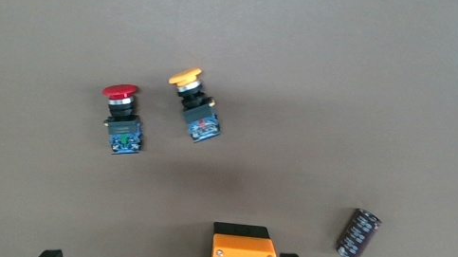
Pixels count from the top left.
Say the small black cylinder located at [357, 234] is blown leftward. Does it drift toward the edge or the middle of the image?
the middle

To centre the small black cylinder located at [357, 234] by trimming the frame, which side should I trim, left or right?
left

